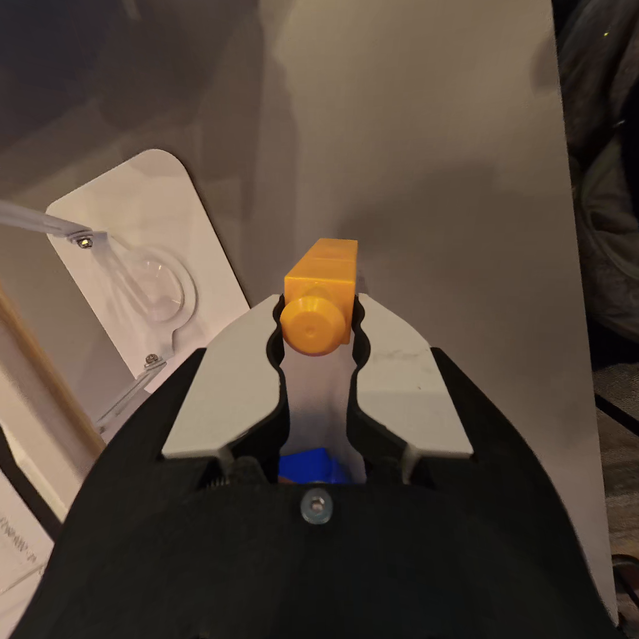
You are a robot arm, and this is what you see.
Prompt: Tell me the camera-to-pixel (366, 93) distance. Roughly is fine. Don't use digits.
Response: twenty-one centimetres

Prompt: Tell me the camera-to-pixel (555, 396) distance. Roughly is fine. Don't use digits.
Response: twenty-seven centimetres

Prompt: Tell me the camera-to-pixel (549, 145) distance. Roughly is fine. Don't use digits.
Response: twenty-one centimetres

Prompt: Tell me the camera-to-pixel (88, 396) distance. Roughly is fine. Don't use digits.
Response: thirty-four centimetres

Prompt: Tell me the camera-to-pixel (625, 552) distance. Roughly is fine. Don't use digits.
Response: one hundred twenty-four centimetres

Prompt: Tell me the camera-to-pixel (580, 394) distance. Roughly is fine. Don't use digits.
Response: twenty-six centimetres

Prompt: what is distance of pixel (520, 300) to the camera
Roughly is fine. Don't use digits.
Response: twenty-four centimetres

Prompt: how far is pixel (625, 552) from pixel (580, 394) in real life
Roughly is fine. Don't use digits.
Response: one hundred eighty-three centimetres

